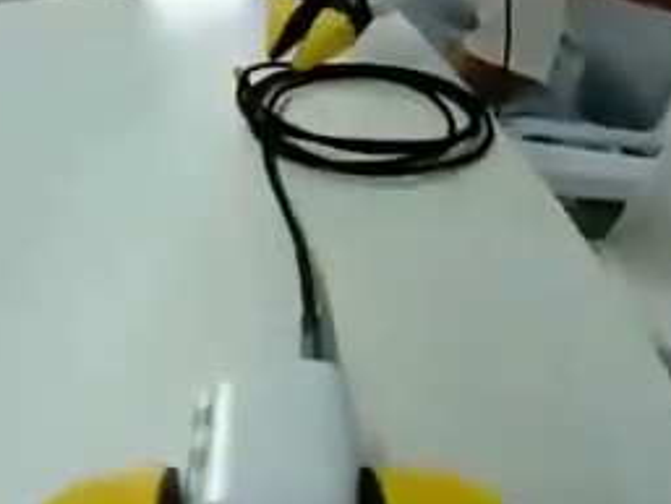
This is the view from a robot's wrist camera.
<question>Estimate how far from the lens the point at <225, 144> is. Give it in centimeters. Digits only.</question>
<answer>29.0</answer>
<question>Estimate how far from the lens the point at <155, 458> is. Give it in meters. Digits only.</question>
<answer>0.142</answer>
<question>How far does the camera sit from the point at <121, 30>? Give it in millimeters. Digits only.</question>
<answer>486</answer>
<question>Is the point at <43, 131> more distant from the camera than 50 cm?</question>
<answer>no</answer>
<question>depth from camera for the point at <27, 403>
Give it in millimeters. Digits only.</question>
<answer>150</answer>
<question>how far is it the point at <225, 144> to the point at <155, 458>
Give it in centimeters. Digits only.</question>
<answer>18.9</answer>
